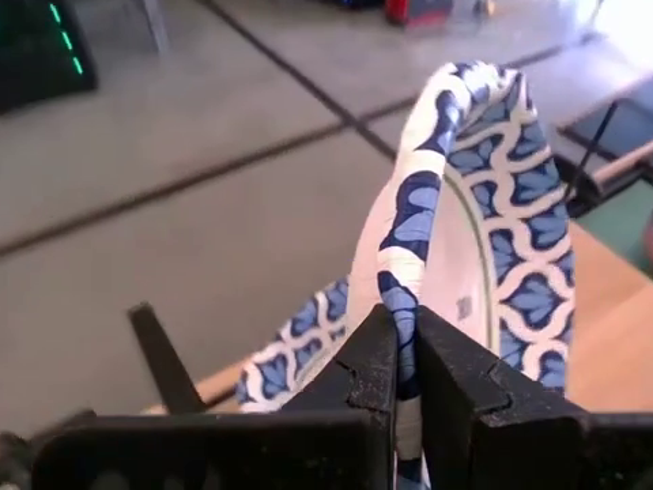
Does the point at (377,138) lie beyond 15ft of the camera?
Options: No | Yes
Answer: No
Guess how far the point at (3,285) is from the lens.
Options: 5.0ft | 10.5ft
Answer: 5.0ft
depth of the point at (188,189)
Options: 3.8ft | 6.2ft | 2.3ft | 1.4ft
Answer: 6.2ft
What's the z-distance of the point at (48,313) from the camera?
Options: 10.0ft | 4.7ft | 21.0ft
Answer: 4.7ft
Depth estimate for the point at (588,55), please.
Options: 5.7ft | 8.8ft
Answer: 8.8ft
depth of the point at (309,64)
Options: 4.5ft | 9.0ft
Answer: 9.0ft
